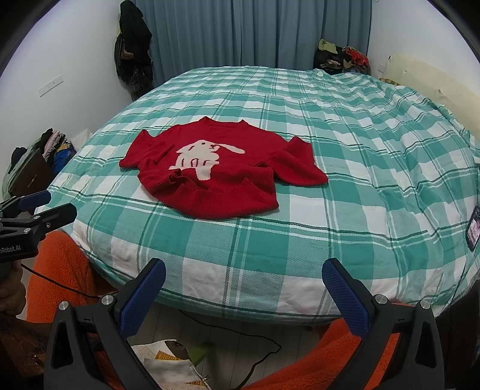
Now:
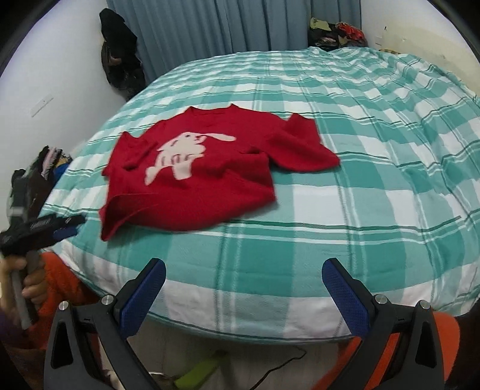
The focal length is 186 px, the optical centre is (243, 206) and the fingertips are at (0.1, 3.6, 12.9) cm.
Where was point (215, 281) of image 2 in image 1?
[228, 260]
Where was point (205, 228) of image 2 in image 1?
[221, 219]
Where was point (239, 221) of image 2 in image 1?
[248, 217]
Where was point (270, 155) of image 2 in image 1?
[274, 170]
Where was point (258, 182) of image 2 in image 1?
[265, 190]
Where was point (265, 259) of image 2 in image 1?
[267, 245]
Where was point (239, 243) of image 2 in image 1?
[248, 233]
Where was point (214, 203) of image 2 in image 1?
[230, 202]
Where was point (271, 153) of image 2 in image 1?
[275, 168]
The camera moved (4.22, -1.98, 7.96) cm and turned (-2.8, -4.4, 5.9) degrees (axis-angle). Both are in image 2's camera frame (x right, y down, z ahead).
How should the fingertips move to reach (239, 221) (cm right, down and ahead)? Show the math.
Match in image 1: (248, 217)
Lens distortion: small
Corrected for the turn = (248, 217) rotated by (2.8, 4.4, -5.9) degrees = (263, 207)
Disparity in x = 263 - 239 = 24 px
Pixels from centre = 263 - 243 = 20 px
Depth = (focal length * move right - pixels from centre * move ahead) / disparity = (186 * 4.22 - 20 * 7.96) / 24 = (784.92 - 159.2) / 24 = 625.72 / 24 = 26.1 cm
Right of the camera = (x - centre x) * depth / focal length = (239 - 243) * 26.1 / 186 = -0.6 cm
Down from the camera = (y - centre y) * depth / focal length = (221 - 206) * 26.1 / 186 = 2.1 cm
Offset = (right, down, depth) - fingertips = (-0.6, 2.1, 26.1) - (0.1, 3.6, 12.9) = (-0.7, -1.5, 13.2) cm
Would closing now pinch that exact spot? no
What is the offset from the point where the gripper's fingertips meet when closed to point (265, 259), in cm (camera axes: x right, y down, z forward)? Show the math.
Match in image 1: (267, 245)
Lens distortion: small
Corrected for the turn = (267, 245) rotated by (2.8, 4.4, -5.9) degrees = (285, 233)
Disparity in y = 233 - 259 = -26 px
Pixels from centre = 233 - 206 = 27 px
Depth = (focal length * move down - pixels from centre * move ahead) / disparity = (186 * (-1.98) - 27 * 7.96) / (-26) = (-368.28 - 214.92) / (-26) = -583.2 / (-26) = 22.4 cm
Right of the camera: about 2.7 cm
Down from the camera: about 6.6 cm
Offset = (right, down, depth) - fingertips = (2.7, 6.6, 22.4) - (0.1, 3.6, 12.9) = (2.6, 3.0, 9.5) cm
Would closing now pinch that exact spot? no
